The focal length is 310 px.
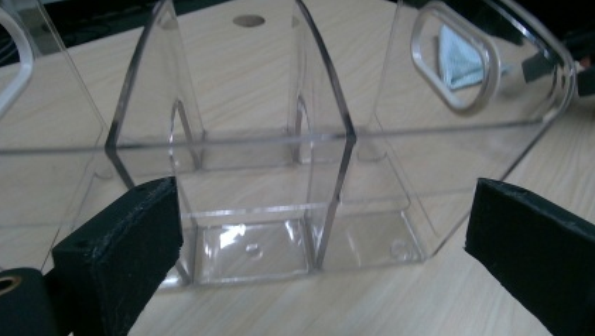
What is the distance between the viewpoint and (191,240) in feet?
0.69

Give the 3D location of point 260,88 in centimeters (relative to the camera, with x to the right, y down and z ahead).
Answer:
(-4.2, -9.0, 34.6)

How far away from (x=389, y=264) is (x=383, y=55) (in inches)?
11.99

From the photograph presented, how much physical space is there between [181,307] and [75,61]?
34.7cm

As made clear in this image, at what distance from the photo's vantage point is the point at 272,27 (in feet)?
1.50

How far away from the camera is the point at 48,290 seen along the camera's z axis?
2.08 inches

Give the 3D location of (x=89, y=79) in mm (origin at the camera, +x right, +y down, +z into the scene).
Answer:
(-235, -100, 344)

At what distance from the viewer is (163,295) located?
0.608 ft

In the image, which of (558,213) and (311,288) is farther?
(311,288)

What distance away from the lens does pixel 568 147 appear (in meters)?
0.30

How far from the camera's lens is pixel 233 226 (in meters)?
0.22

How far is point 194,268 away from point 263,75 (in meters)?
0.24

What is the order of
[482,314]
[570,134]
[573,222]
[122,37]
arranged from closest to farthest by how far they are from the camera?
[573,222]
[482,314]
[570,134]
[122,37]

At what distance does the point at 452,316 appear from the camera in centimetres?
18.6

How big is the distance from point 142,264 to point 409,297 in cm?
17.4

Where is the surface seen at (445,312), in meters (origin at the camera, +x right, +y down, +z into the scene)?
(0.091, 0.089, 0.187)

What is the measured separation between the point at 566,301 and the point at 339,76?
0.34 meters

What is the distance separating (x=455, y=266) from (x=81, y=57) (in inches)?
18.11

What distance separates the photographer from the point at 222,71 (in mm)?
367

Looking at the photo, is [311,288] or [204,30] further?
[204,30]

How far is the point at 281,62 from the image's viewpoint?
38.7 centimetres

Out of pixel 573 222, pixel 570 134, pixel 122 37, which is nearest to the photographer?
pixel 573 222
